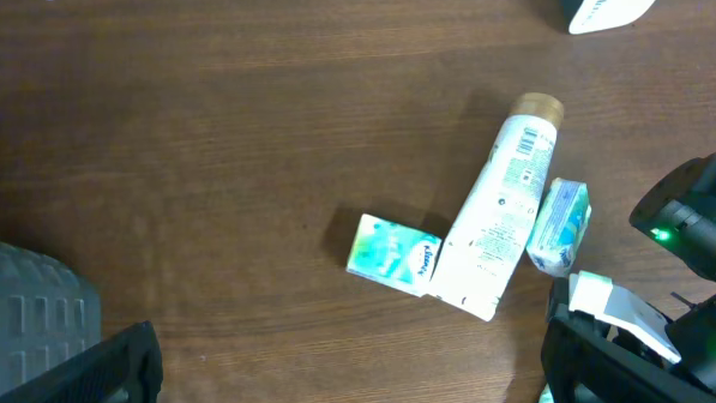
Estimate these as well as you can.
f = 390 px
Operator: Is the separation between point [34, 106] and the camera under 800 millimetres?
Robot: yep
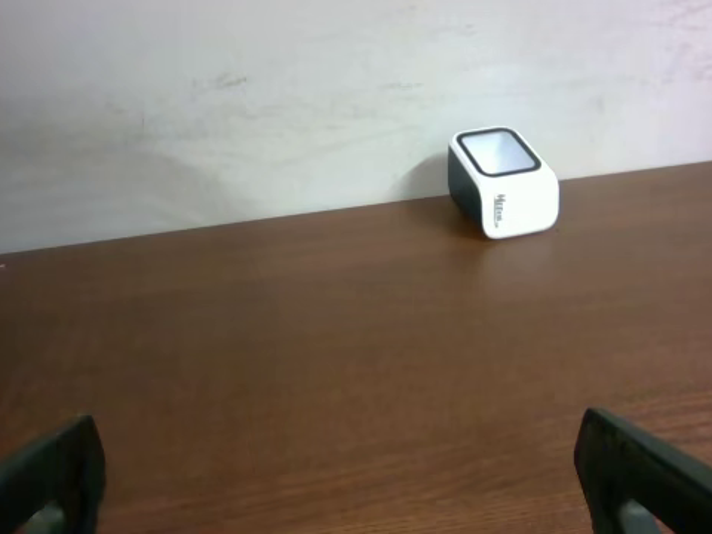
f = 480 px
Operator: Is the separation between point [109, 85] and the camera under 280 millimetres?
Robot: nope
